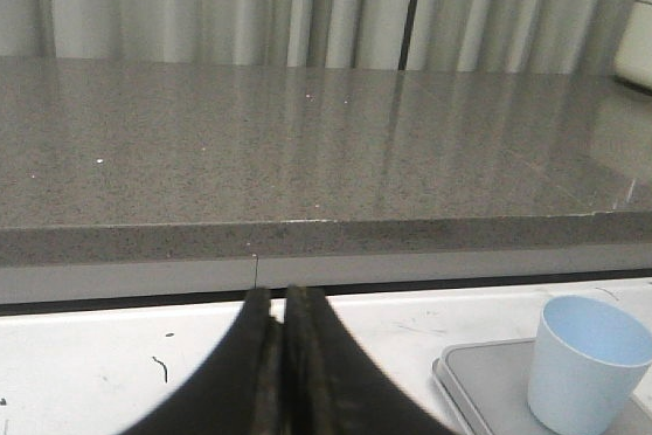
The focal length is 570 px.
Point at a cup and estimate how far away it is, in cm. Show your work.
Pixel: (605, 338)
Opposite edges: (551, 428), (612, 307)
Size in pixels = √((612 − 551)² + (428 − 307)²) = 136 px
Actual size ≈ 10.0 cm
Distance from the camera = focal length × actual size ÷ size in pixels = 570 × 10.0 ÷ 136 = 41.9 cm
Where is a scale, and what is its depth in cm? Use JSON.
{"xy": [480, 377], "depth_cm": 46.9}
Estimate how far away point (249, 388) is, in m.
0.076
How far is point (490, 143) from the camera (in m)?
0.818
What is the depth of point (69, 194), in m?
0.580
